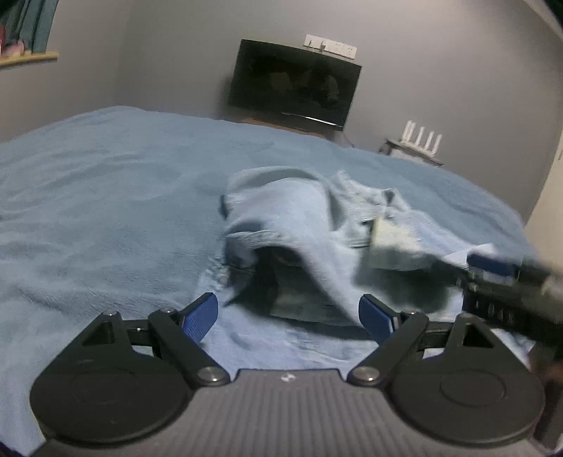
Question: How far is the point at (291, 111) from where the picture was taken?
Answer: The depth is 1.717 meters.

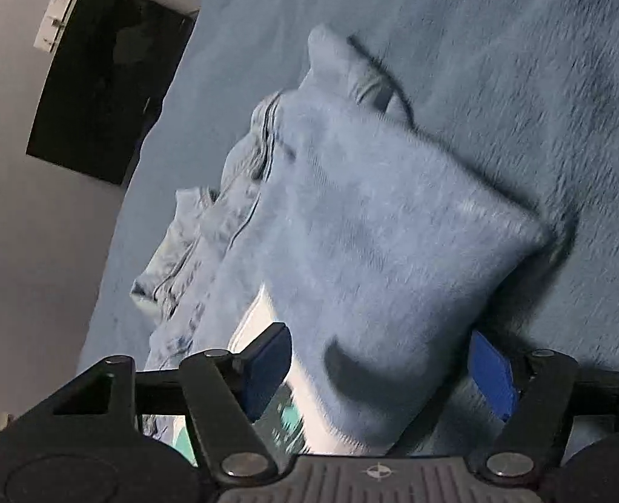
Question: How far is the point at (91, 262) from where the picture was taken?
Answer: The depth is 2.266 meters.

